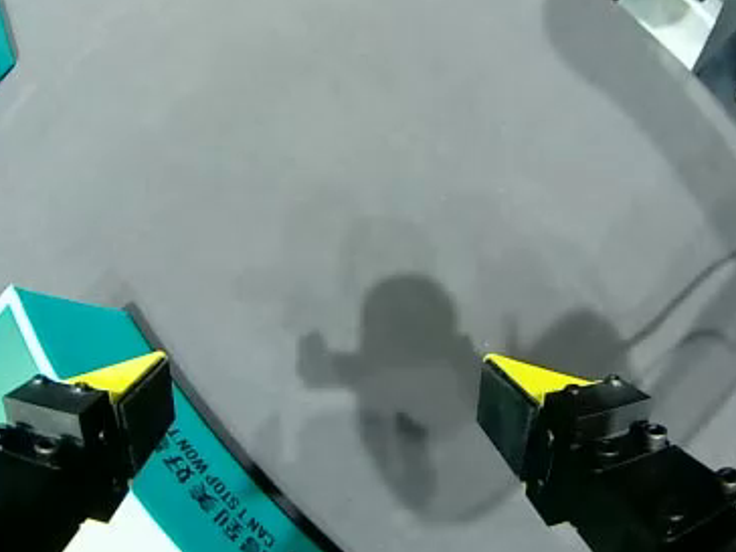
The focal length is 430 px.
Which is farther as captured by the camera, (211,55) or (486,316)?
(211,55)

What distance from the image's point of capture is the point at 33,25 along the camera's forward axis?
1.252 ft

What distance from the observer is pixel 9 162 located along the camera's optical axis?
349 mm

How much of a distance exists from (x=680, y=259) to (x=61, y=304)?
508 millimetres

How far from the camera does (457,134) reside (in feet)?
1.14

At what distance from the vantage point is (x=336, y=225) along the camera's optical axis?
13.25 inches

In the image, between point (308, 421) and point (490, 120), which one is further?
point (490, 120)

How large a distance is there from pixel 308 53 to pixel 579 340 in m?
0.35

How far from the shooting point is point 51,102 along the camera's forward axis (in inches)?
14.15

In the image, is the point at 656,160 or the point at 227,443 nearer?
the point at 227,443

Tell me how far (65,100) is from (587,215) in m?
0.55

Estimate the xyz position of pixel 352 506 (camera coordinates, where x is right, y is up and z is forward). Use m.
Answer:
(-0.010, -0.183, 0.303)

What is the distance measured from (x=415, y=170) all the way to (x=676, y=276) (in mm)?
268

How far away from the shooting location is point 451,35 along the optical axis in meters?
0.36

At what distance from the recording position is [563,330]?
322 mm

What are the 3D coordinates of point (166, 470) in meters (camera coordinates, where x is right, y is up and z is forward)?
(-0.116, -0.120, 0.217)

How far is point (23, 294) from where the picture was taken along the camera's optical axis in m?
0.19

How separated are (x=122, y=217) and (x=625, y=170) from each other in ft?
1.53

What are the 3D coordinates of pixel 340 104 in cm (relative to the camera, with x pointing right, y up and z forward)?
(-2.3, 15.0, 35.3)

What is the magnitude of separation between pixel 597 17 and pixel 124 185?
1.747 feet

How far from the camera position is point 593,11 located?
369mm
